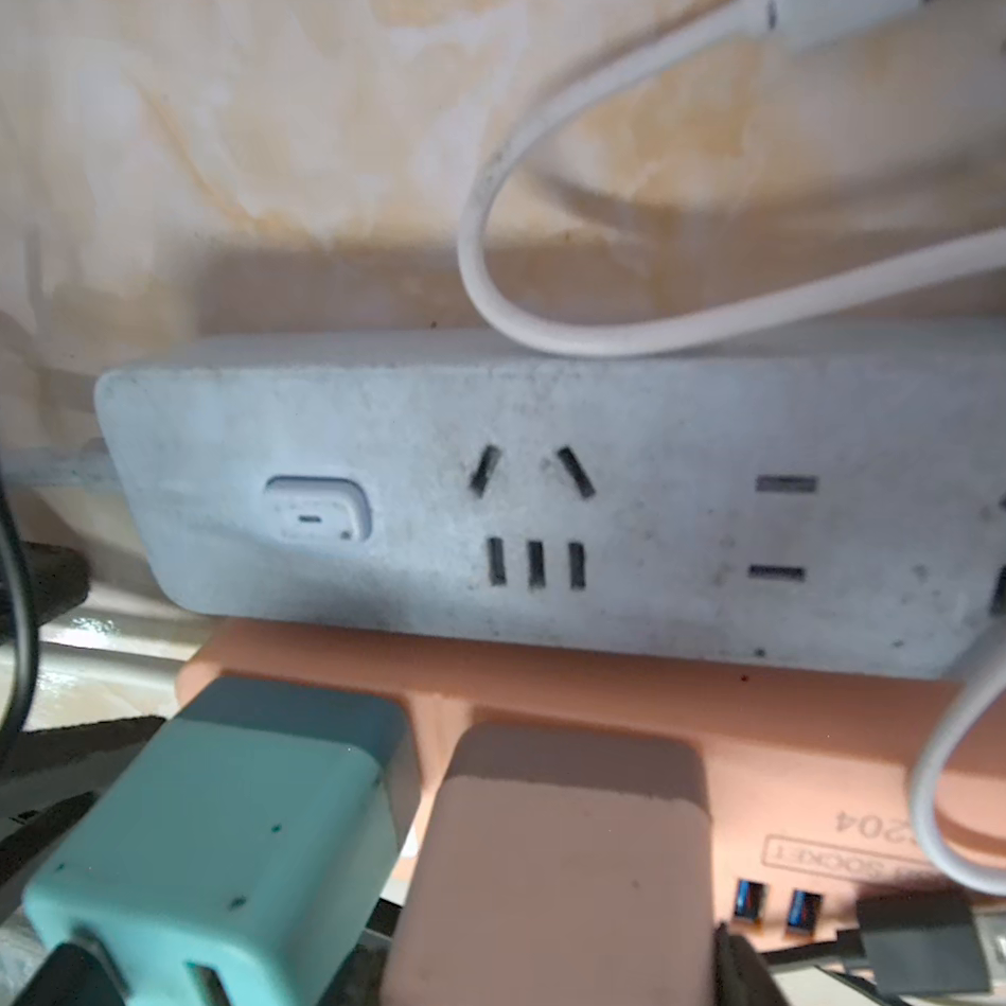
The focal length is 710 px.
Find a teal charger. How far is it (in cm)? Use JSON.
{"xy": [224, 867], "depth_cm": 9.8}
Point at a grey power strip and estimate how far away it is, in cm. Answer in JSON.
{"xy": [810, 496], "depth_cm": 9.8}
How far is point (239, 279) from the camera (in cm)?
13.2
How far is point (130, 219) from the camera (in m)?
0.131
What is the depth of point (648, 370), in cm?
9.6
